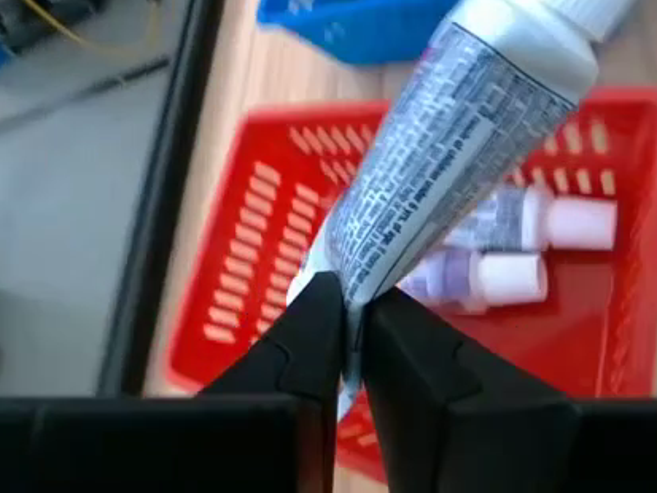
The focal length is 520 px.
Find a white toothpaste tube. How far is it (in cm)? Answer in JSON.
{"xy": [527, 221], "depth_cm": 16.9}
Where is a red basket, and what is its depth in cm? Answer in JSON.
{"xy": [579, 339], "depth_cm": 16.6}
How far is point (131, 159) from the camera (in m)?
2.04
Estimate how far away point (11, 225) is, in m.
2.42
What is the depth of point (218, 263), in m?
0.21
